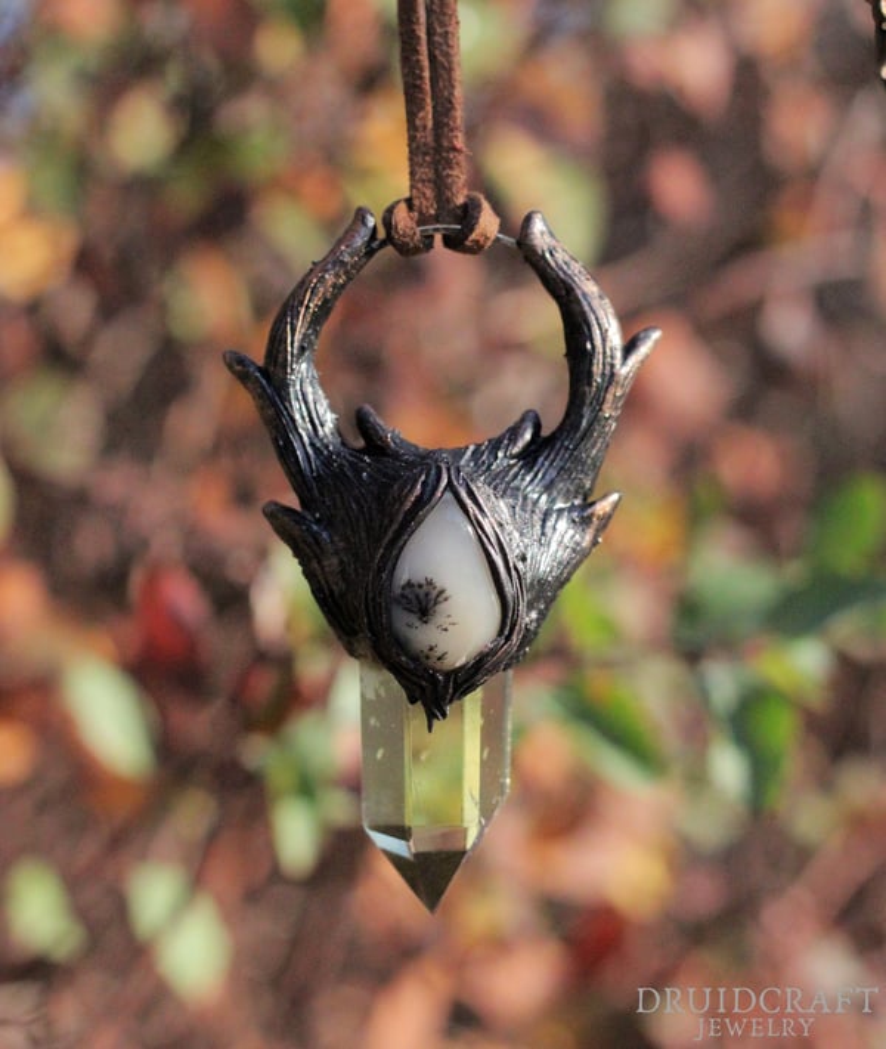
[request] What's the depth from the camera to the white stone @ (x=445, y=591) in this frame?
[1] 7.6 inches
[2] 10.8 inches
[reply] [1]
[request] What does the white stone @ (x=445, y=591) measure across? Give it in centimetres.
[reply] 1.1 centimetres
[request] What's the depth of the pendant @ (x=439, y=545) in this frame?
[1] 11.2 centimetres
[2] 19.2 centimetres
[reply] [2]
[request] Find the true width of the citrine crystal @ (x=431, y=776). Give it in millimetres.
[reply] 16 millimetres
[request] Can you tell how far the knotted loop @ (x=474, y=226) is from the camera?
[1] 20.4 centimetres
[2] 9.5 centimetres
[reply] [1]
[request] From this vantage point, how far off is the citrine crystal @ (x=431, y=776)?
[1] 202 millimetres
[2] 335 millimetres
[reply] [1]
